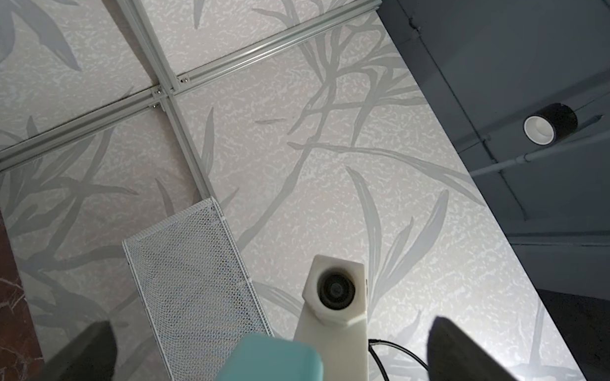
| farther from camera (point (393, 380) vs point (170, 3)) | Point (393, 380). |
| farther from camera (point (109, 158) vs point (374, 55)) | Point (374, 55). |
| 3D dist point (390, 294) to point (170, 3) | 69.8cm. |
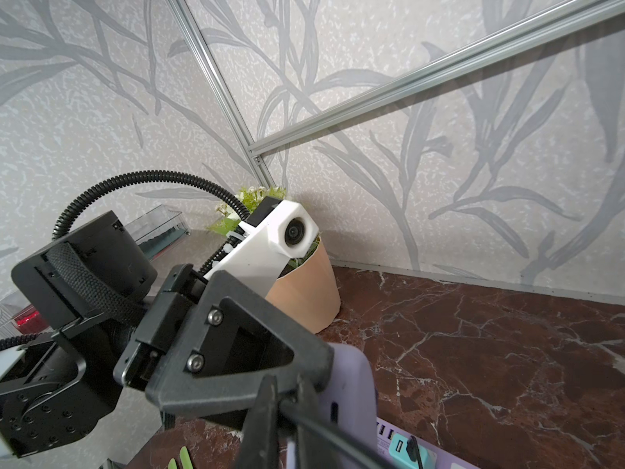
| farther from camera (point (524, 403) vs point (177, 346)) | Point (524, 403). |
| farther from camera (point (574, 394) vs point (211, 450)) | Point (211, 450). |
| 3D dist point (574, 394) to point (524, 403) | 5.6cm. |
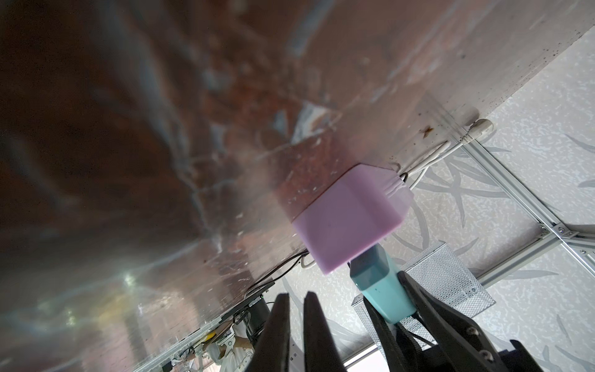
| farther from camera (point (505, 178) vs point (331, 164)) | Point (505, 178). |
| farther from camera (point (415, 119) vs point (288, 197)) | Point (415, 119). |
| 3D dist point (415, 119) to point (331, 164) | 5.2cm. |
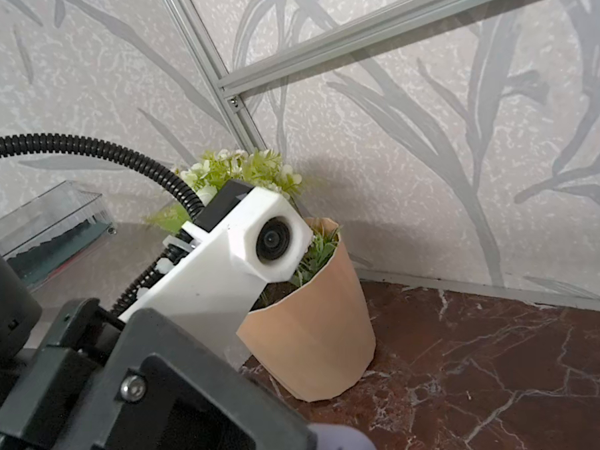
| farther from camera (point (455, 120) vs point (250, 13)) | Point (250, 13). |
| farther from camera (point (180, 351) vs point (286, 93)) | Point (286, 93). |
| 3D dist point (250, 13) to point (339, 150) | 23.9cm. |
